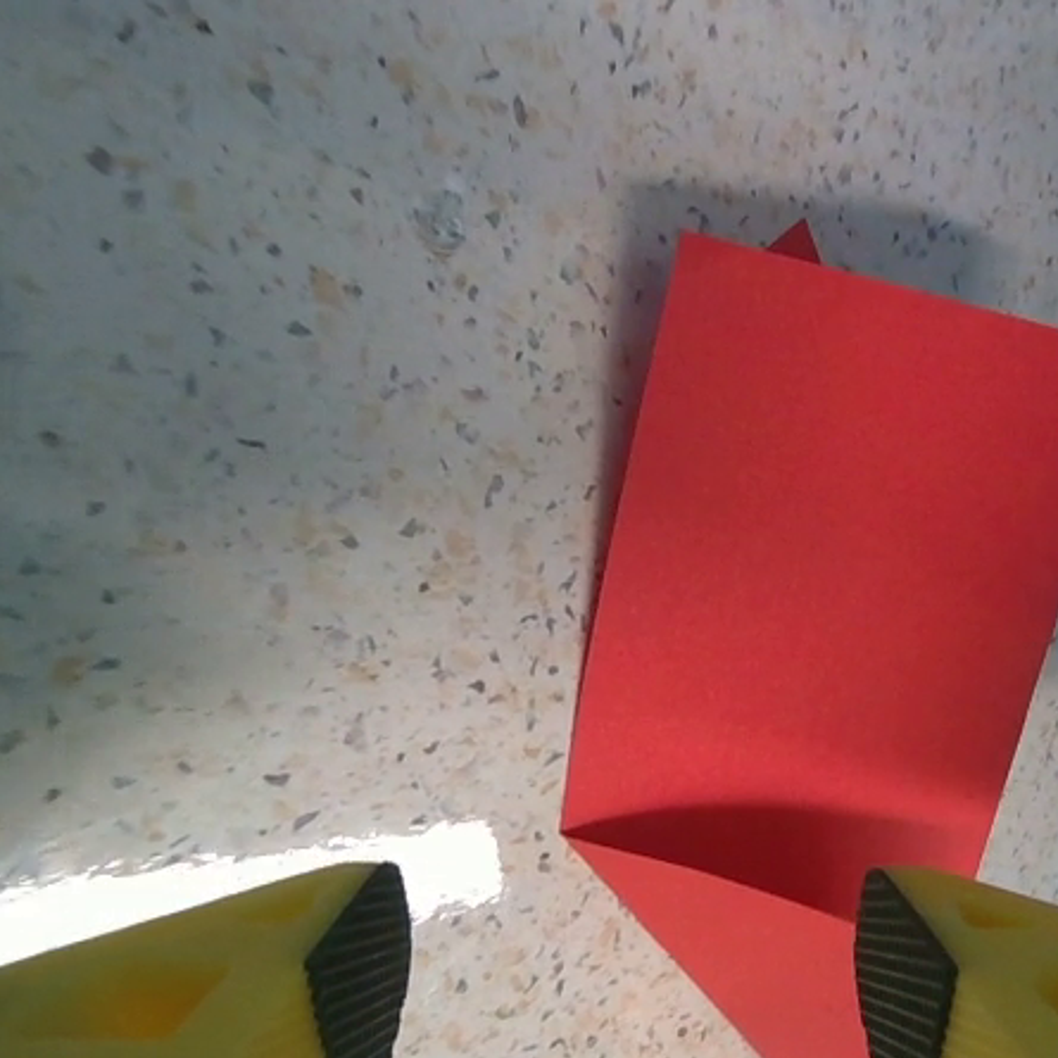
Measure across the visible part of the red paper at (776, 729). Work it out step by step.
Actual size ≈ 13.3 cm
Edge pixels: (698, 983), (911, 290)
Size in the image = √((911 − 698)² + (983 − 290)²) = 725 px
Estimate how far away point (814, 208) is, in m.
0.16
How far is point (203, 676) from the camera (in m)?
0.11
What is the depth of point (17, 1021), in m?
0.06
